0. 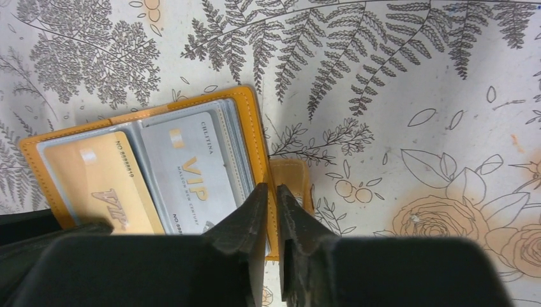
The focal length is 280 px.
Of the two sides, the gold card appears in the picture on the left.
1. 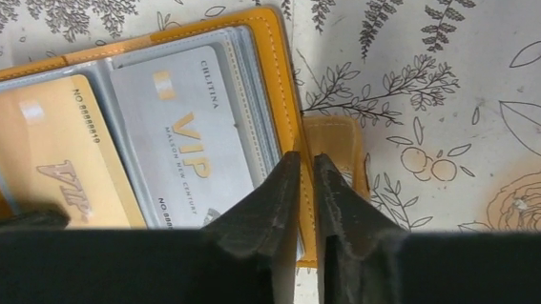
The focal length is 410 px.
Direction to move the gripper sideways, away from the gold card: right.
